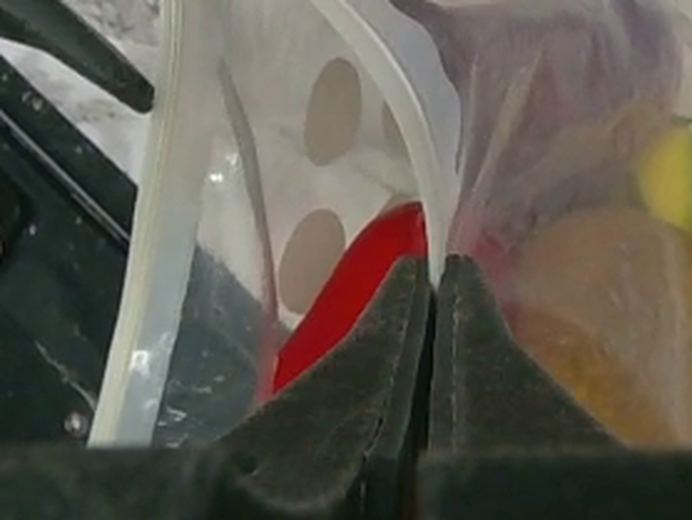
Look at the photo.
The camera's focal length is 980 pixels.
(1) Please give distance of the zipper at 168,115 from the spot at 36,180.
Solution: 13.3 inches
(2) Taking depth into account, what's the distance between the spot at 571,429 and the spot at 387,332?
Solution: 1.3 inches
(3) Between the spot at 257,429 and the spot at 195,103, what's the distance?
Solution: 4.3 inches
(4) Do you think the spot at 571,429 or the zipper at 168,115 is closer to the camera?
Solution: the spot at 571,429
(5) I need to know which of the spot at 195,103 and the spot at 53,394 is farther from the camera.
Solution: the spot at 53,394
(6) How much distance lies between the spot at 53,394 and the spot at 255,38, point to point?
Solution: 13.7 inches
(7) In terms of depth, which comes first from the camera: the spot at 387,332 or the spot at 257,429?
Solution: the spot at 257,429
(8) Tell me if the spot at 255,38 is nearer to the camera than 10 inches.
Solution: yes
